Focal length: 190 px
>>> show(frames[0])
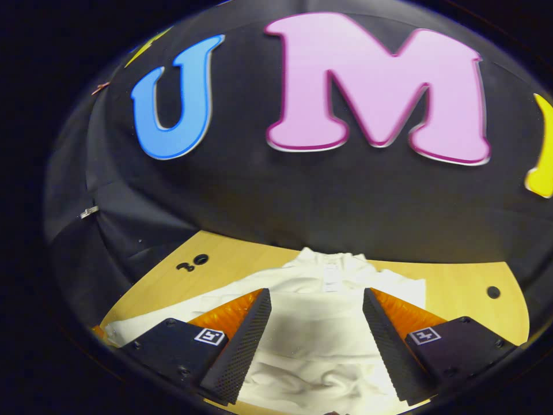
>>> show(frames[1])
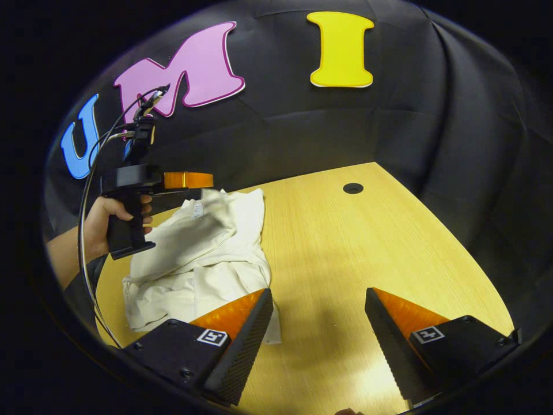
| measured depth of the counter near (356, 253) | 29 cm |
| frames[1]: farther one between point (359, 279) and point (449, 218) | Point (449, 218) |
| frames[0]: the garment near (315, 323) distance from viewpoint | 27 cm |
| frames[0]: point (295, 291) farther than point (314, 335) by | 11 cm |
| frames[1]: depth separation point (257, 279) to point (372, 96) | 8 cm |
